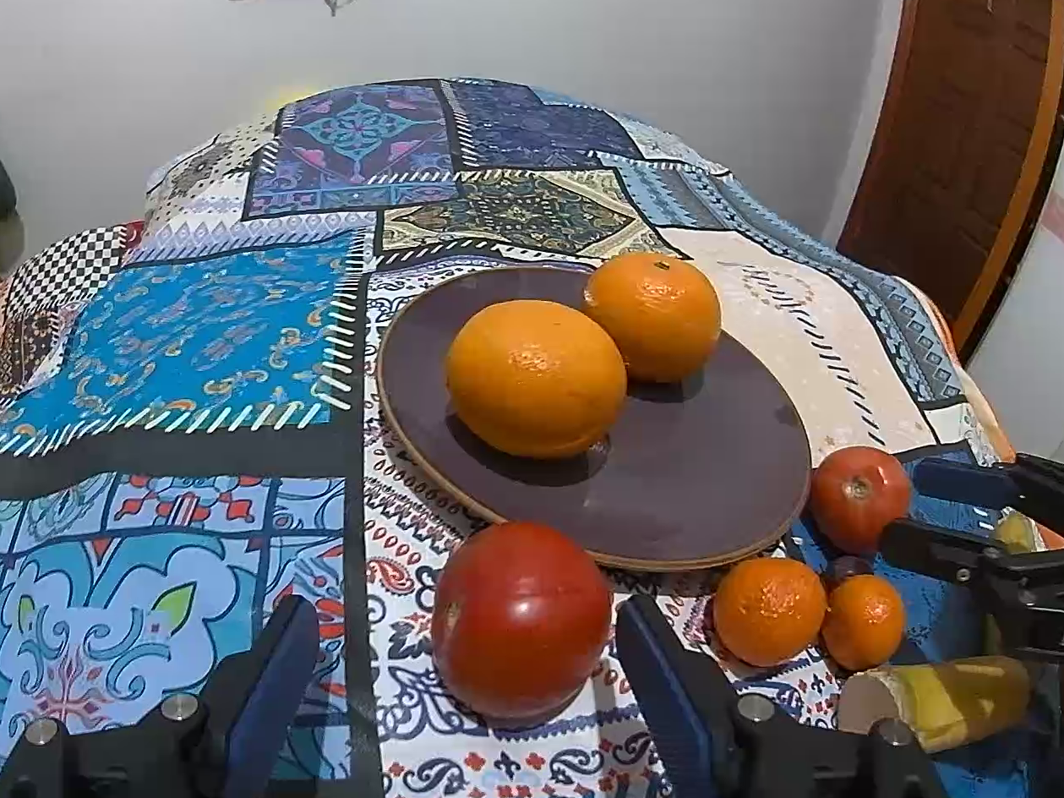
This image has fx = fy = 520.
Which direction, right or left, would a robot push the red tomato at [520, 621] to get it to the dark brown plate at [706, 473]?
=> Right.
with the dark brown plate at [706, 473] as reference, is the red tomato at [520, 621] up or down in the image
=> Down.
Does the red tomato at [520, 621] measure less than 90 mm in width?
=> Yes.
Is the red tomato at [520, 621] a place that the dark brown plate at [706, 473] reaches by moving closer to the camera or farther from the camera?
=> Closer.
